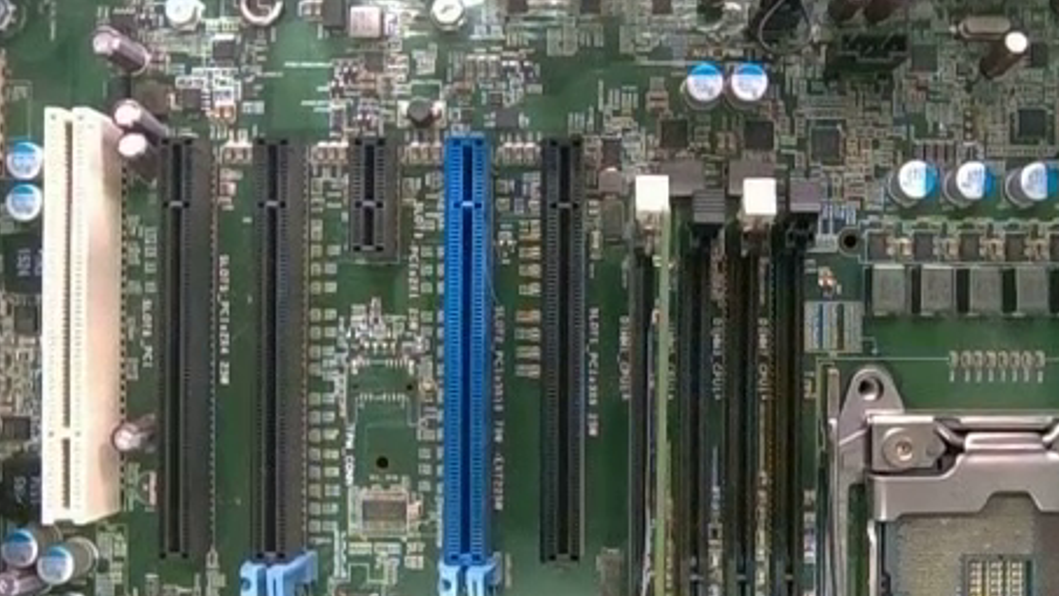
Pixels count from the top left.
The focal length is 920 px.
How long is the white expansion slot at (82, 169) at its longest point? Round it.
around 9 cm

